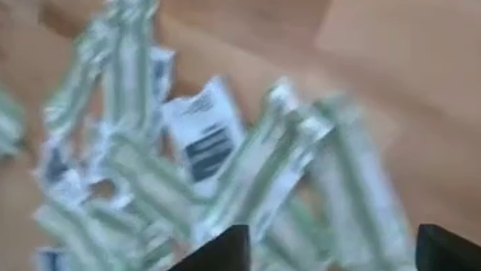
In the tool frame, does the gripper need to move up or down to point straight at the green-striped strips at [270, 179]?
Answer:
down
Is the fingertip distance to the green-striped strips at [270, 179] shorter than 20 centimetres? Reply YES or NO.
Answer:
YES
